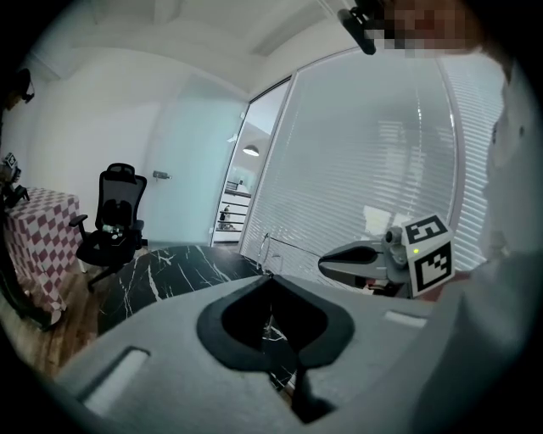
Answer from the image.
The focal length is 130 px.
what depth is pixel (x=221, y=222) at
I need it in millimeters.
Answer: 2280 millimeters.
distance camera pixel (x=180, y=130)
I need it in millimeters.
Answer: Close to 1208 millimeters.
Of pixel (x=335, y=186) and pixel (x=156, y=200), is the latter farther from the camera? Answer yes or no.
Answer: yes
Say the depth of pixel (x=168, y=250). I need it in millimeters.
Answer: I'd say 583 millimeters.
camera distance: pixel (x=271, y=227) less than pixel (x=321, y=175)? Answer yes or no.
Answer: no
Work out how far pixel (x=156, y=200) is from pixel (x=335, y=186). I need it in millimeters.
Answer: 1893 millimeters
